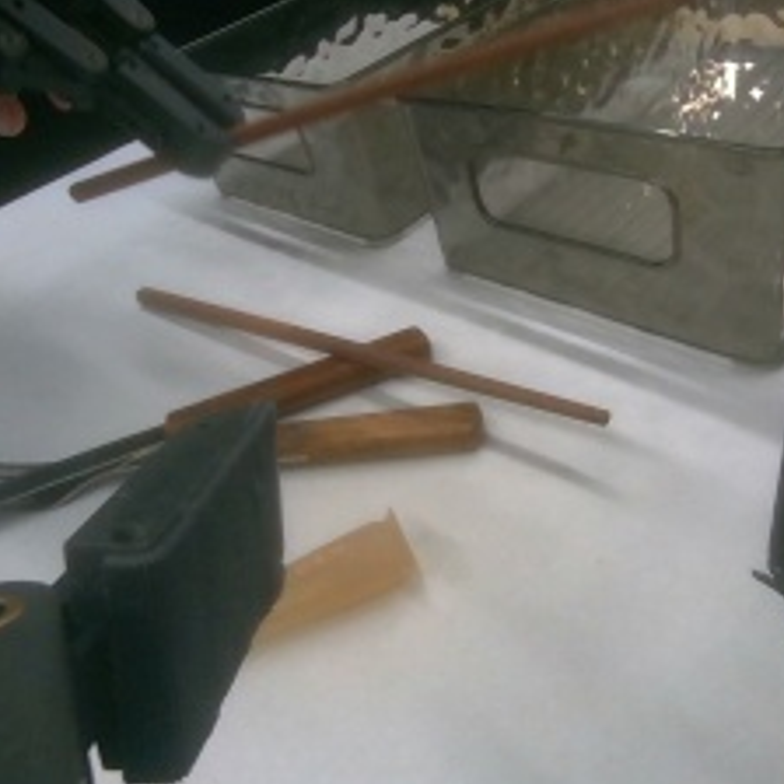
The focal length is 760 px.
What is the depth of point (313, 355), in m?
0.303
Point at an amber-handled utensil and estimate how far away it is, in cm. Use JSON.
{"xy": [337, 572], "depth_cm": 20.8}
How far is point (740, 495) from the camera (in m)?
0.211
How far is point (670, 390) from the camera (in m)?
0.248
